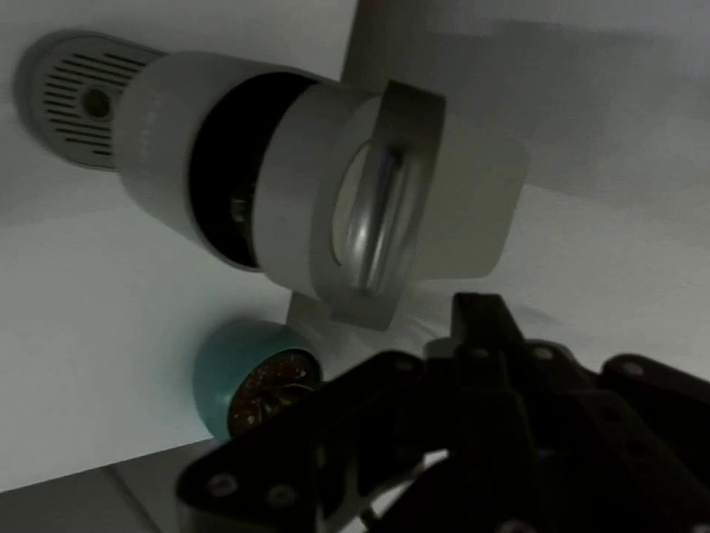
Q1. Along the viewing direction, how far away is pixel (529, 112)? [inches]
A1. Approx. 27.1 inches.

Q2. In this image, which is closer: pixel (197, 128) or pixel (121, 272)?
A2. Pixel (197, 128).

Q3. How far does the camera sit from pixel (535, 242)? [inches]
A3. Approx. 27.2 inches.

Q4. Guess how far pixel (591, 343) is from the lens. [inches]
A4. Approx. 25.4 inches.

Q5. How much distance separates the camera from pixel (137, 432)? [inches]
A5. Approx. 24.7 inches.

